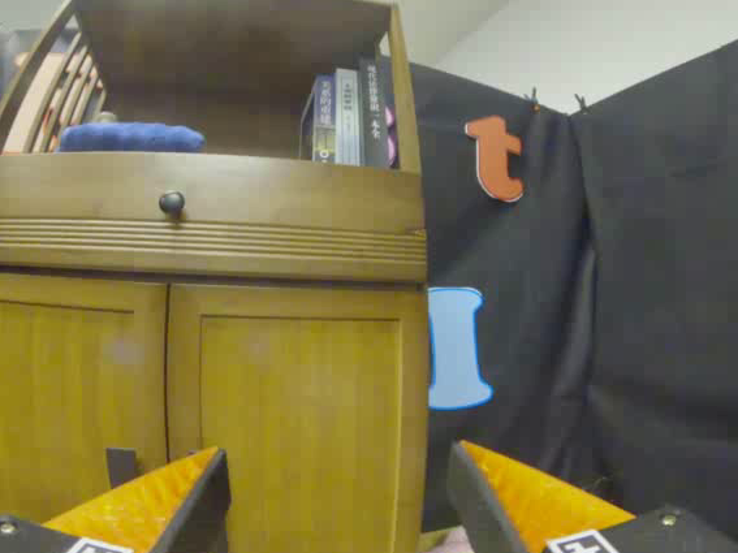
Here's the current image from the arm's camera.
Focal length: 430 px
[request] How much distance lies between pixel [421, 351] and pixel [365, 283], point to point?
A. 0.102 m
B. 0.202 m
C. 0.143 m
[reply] A
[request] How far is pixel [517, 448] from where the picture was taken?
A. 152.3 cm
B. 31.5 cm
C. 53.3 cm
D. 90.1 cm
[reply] D
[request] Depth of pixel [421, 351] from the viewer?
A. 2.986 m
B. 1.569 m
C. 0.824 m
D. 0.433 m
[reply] D
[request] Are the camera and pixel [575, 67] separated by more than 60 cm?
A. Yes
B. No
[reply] A
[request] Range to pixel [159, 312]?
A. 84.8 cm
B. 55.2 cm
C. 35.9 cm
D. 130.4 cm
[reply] C
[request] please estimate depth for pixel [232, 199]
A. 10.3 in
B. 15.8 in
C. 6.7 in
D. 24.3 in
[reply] B
